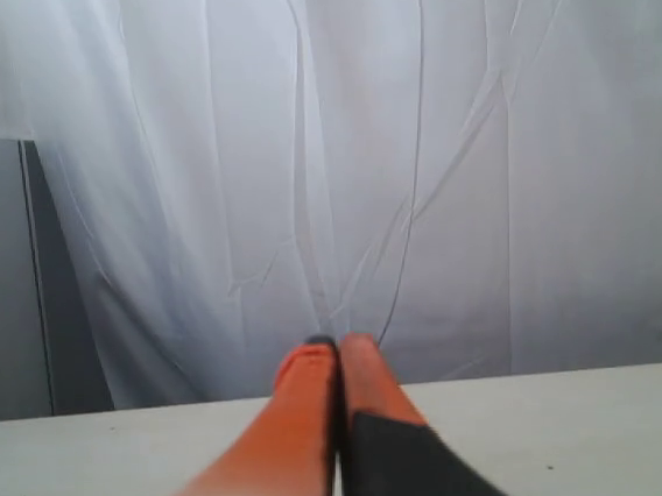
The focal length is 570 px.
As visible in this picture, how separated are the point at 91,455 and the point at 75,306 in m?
0.453

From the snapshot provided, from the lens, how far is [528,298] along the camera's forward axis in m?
0.847

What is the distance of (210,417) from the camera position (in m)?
0.669

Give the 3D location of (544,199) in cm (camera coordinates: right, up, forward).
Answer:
(30.5, 6.9, 81.8)

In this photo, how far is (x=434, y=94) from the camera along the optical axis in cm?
77.7

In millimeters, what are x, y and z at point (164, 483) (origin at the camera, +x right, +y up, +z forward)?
(-155, -219, 550)

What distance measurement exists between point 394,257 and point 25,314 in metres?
0.626

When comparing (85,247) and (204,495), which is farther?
(85,247)

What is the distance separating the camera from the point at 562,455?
22.40 inches

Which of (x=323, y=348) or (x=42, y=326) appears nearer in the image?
(x=323, y=348)

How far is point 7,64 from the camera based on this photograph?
2.656 feet

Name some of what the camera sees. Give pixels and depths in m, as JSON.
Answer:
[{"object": "curtain", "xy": [430, 146], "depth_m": 0.794}, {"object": "table", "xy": [614, 425], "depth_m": 0.620}, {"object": "grey panel", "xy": [5, 271], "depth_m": 0.919}]

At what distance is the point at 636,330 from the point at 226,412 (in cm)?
61.0

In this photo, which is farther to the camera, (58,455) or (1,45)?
(1,45)

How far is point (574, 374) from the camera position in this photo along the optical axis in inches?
29.44

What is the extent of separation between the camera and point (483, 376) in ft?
2.860

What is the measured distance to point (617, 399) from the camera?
2.216 feet

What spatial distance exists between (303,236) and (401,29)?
1.024ft
